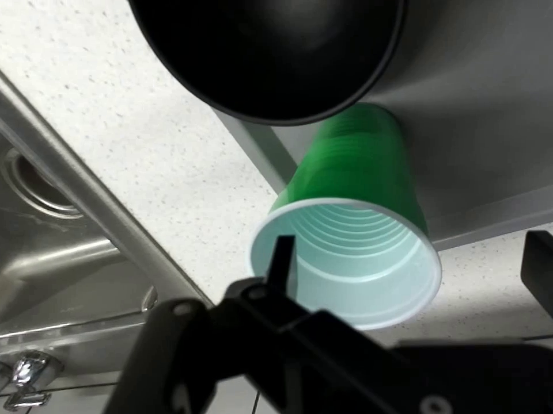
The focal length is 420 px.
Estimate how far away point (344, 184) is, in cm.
18.1
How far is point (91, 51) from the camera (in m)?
0.274
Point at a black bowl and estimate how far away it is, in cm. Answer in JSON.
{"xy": [279, 59], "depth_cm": 23.1}
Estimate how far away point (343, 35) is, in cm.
22.3
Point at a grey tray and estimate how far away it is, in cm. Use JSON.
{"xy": [536, 89], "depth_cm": 25.2}
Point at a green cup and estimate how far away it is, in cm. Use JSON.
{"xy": [369, 271], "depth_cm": 24.2}
